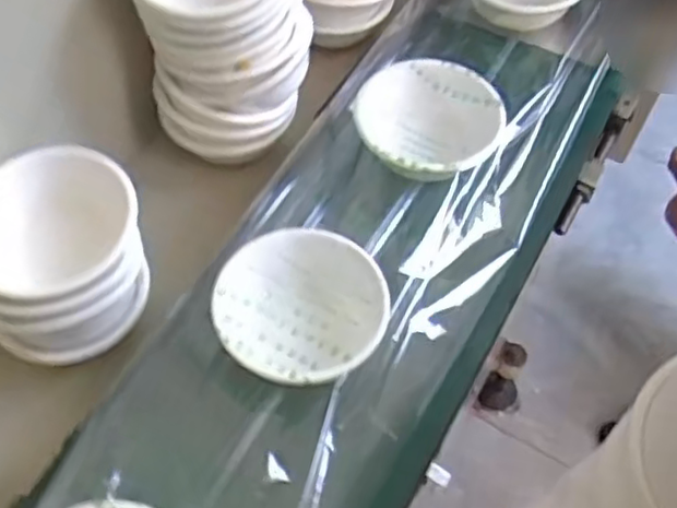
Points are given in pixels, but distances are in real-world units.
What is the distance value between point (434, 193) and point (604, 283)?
104.7cm

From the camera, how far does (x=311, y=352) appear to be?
1.504 ft

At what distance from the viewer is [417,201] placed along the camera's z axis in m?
0.562

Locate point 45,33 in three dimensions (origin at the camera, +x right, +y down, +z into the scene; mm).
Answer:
(-208, -156, 545)

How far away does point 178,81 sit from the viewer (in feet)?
1.846

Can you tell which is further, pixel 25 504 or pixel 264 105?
pixel 264 105

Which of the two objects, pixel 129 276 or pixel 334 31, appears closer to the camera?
pixel 129 276

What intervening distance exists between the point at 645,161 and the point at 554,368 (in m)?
0.469

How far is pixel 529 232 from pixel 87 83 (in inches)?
13.68

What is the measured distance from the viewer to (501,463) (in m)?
1.338

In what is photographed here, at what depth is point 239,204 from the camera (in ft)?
2.156

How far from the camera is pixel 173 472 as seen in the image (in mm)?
461

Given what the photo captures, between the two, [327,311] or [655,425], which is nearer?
[655,425]

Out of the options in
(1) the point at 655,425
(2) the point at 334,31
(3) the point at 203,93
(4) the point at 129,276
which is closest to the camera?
(1) the point at 655,425

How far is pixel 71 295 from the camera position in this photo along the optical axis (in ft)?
1.574

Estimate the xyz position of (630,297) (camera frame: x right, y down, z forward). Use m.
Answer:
(0.587, 0.090, 1.507)

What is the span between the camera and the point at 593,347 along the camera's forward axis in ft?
4.868

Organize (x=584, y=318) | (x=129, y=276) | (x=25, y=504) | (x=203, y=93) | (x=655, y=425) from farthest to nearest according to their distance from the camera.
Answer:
(x=584, y=318)
(x=203, y=93)
(x=129, y=276)
(x=25, y=504)
(x=655, y=425)

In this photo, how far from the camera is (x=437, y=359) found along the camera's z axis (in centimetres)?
49.8

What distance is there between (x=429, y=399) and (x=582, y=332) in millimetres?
1088

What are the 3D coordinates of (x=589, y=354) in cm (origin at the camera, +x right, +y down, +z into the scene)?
(49.2, 19.9, 146.6)

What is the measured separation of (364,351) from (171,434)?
0.429ft

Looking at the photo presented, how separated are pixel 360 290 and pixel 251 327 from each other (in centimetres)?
7.5
